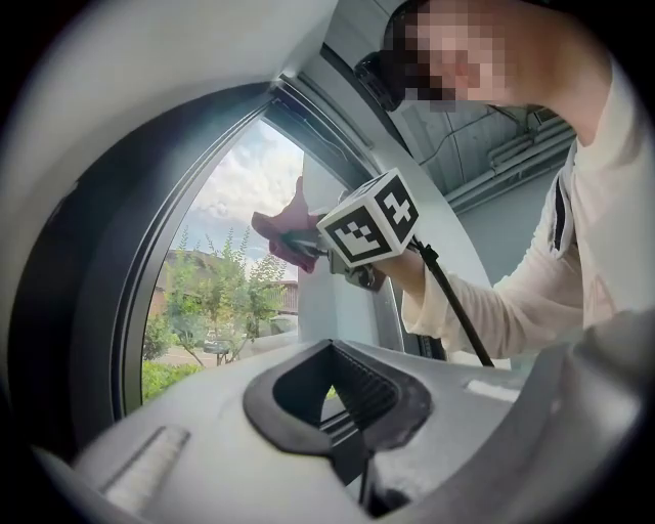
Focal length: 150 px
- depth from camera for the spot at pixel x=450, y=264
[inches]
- 20.6in.
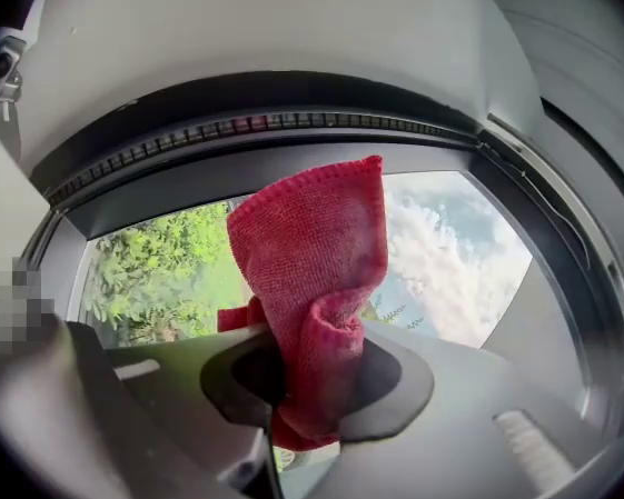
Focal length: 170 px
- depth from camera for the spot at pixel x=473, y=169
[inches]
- 10.9in.
